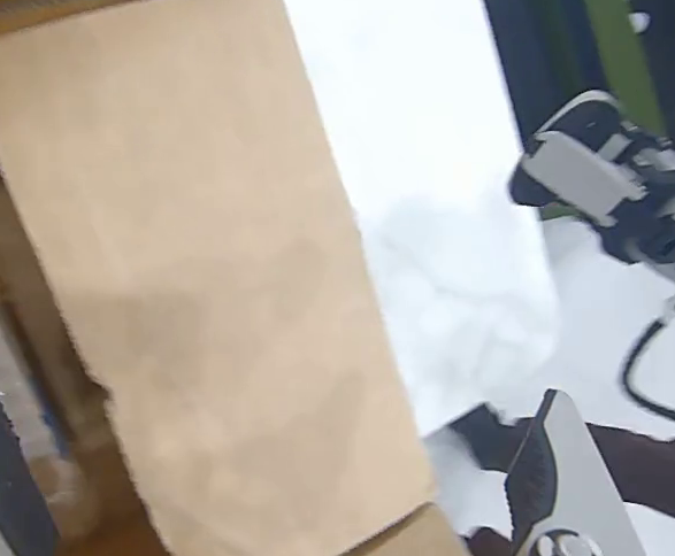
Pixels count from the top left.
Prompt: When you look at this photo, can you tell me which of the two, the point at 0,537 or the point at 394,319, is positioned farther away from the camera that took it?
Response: The point at 394,319

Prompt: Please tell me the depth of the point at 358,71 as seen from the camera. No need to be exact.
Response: About 44 centimeters

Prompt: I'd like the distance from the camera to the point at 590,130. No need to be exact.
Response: About 30 centimeters

